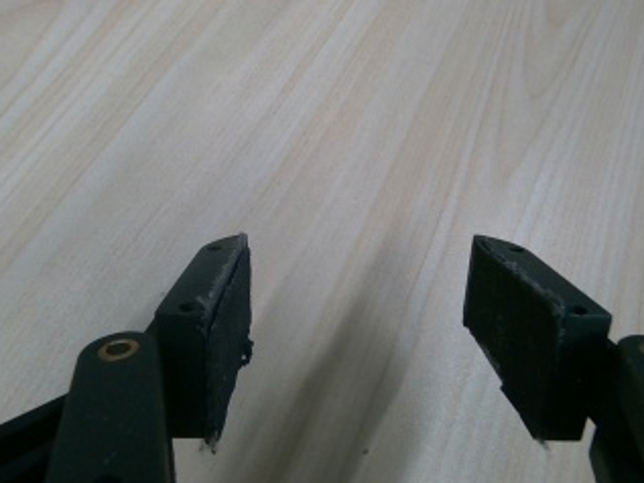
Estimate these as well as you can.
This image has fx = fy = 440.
- distance from camera to the spot at column 584, row 412? Answer in cm. Use a full sentence.
- The distance between the lens and the spot at column 584, row 412 is 7.2 cm.
- So how far is the spot at column 608, row 88 from the spot at column 541, row 55? Answer in cm. Use a full sentence.
- Going straight from the spot at column 608, row 88 to the spot at column 541, row 55 covers 3.0 cm.
- Checking: how far is the spot at column 488, row 408 from the spot at column 297, row 157? Answer in cm. Use a full sentence.
- In the real scene, the spot at column 488, row 408 and the spot at column 297, row 157 are separated by 9.5 cm, point to point.
